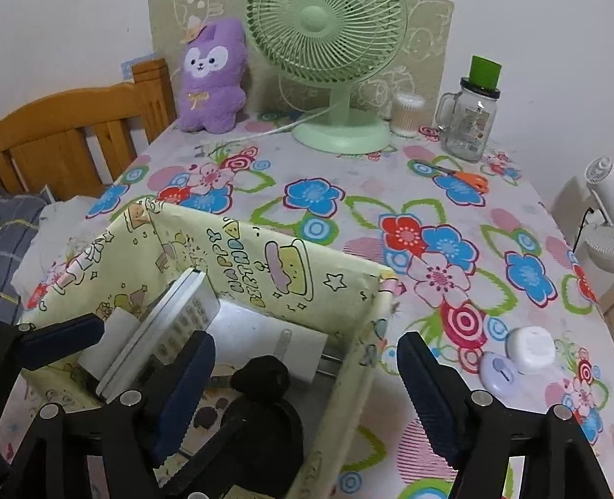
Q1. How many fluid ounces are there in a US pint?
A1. There are 16 US fluid ounces in a US pint.

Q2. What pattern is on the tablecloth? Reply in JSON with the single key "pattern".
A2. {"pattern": "floral"}

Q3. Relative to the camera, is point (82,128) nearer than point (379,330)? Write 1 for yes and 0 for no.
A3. 0

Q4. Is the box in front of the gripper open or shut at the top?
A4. Open at the top

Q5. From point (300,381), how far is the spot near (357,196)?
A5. Best guess: 10.0 in.

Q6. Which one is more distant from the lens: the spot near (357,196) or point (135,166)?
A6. The farther one is point (135,166).

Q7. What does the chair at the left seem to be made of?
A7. Wood

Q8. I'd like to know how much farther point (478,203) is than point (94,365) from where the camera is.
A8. Around 8.8 in deeper.

